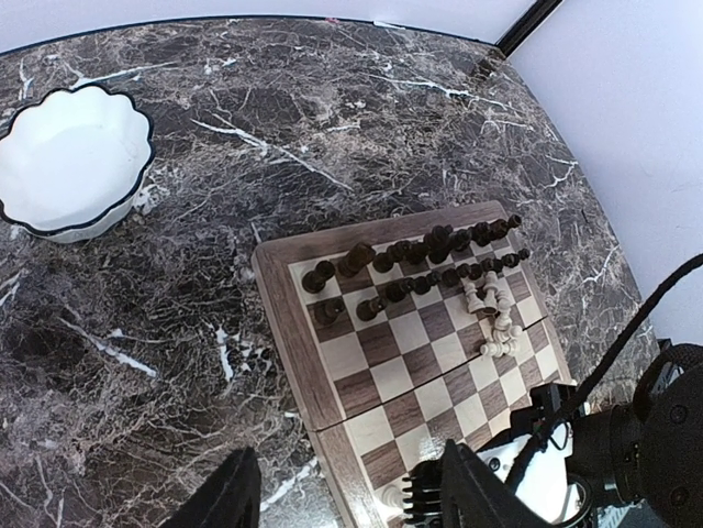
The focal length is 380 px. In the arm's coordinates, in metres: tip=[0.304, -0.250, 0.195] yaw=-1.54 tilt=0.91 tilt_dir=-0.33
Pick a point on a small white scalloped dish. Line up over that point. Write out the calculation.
Small white scalloped dish: at (77, 153)
Going straight down, the gripper lands at: (246, 436)
Gap right in the image ≈ -0.173 m
Gap up in the image ≈ 0.207 m
Image right, in the arm's axes = (cos(yaw), sin(yaw)) = (cos(-1.54), sin(-1.54)) = (0.031, -1.000)
Image up, in the arm's axes = (-sin(yaw), cos(yaw)) = (1.000, 0.031)
Move = gap right * image right + gap up * image up = -0.173 * (0.031, -1.000) + 0.207 * (1.000, 0.031) = (0.202, 0.179) m
New position = tip + move = (0.304, -0.250) + (0.202, 0.179) = (0.506, -0.071) m
Distance to move = sqrt(0.202^2 + 0.179^2) = 0.270 m
Lined up before the move (within 0.02 m)? 0.270 >= 0.02, so no
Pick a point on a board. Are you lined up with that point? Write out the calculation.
Board: at (397, 384)
Going straight down, the gripper lands at: (246, 436)
Gap right in the image ≈ 0.109 m
Gap up in the image ≈ 0.041 m
Image right, in the arm's axes = (cos(yaw), sin(yaw)) = (cos(-1.54), sin(-1.54)) = (0.031, -1.000)
Image up, in the arm's axes = (-sin(yaw), cos(yaw)) = (1.000, 0.031)
Move = gap right * image right + gap up * image up = 0.109 * (0.031, -1.000) + 0.041 * (1.000, 0.031) = (0.044, -0.108) m
New position = tip + move = (0.304, -0.250) + (0.044, -0.108) = (0.348, -0.358) m
Distance to move = sqrt(0.044^2 + (-0.108)^2) = 0.117 m
Lined up (within 0.02 m)? 0.117 >= 0.02, so no
